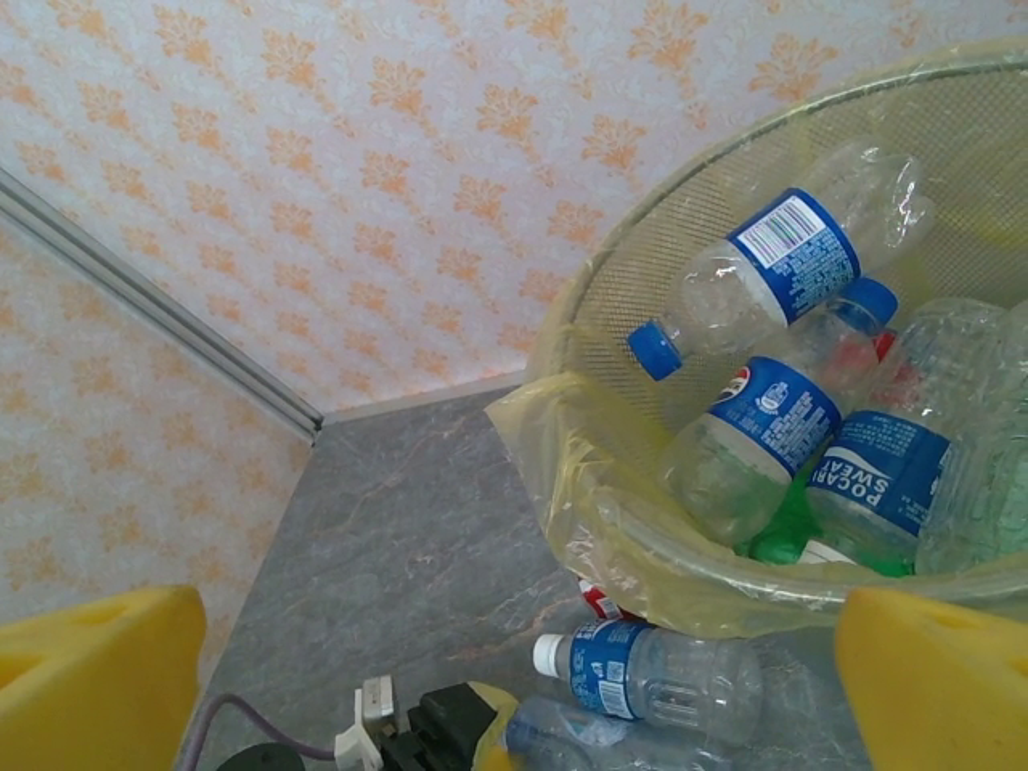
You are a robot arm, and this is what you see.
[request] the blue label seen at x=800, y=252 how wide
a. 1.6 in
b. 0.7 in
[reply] a
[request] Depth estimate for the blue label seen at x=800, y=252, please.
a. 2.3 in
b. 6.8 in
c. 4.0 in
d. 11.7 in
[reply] d
